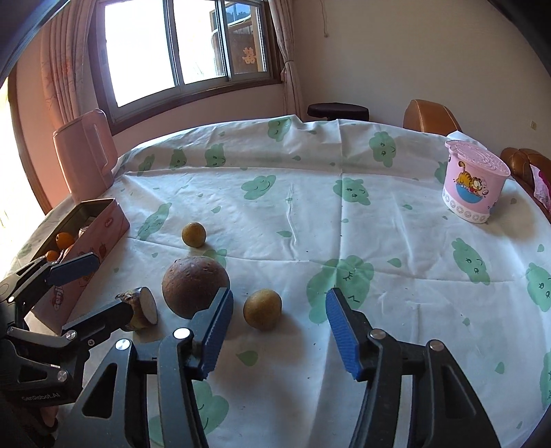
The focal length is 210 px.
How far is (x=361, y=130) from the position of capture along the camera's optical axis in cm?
29.4

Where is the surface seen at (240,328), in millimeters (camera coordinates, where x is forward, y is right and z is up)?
(139, -26, -65)

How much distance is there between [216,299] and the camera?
112 mm

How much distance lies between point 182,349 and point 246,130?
1.184 feet

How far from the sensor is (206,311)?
0.101m

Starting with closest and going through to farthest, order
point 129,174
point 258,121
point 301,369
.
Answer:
1. point 301,369
2. point 258,121
3. point 129,174

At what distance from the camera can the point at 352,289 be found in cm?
15.0

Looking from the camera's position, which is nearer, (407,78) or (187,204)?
(187,204)

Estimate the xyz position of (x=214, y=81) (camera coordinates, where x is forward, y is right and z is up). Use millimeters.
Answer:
(1307, -511, 1252)

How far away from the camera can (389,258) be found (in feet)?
0.551

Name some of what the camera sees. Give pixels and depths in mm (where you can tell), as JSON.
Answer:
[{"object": "white cloth", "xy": [310, 206], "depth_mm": 234}, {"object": "purple fruit", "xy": [195, 286], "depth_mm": 123}, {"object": "small yellow-brown fruit", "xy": [262, 309], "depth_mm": 128}, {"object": "pink cartoon cup", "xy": [474, 186]}, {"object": "tin", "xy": [103, 227], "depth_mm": 205}, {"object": "pink kettle", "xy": [86, 159]}]

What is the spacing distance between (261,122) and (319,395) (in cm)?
39.0

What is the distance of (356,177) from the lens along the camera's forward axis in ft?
0.902

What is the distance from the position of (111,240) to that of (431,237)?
1.273 feet

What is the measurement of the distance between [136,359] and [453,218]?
0.322m

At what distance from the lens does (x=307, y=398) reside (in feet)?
0.320

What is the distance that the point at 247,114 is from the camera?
5.451ft

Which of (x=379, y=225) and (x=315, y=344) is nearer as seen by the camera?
(x=315, y=344)
